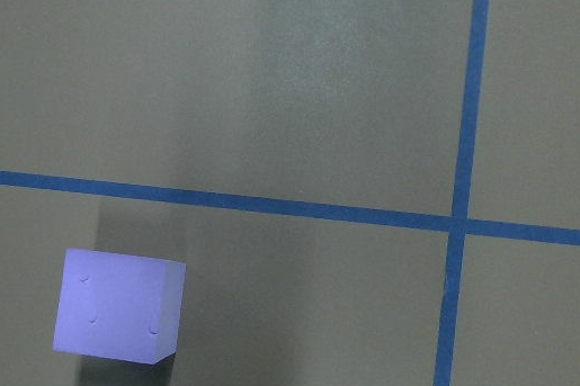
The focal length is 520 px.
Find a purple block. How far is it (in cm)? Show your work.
Pixel: (118, 307)
Edge pixels: (60, 299), (179, 314)
Size in the image = √((179 - 60)² + (314 - 299)²) = 120 px
True size ≈ 7.6 cm
Distance from the camera = focal length · true size / size in the image = 520 · 7.6 / 120 = 32.9 cm
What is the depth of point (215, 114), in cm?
36.4
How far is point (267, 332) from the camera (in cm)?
34.8
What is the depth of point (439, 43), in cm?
34.8
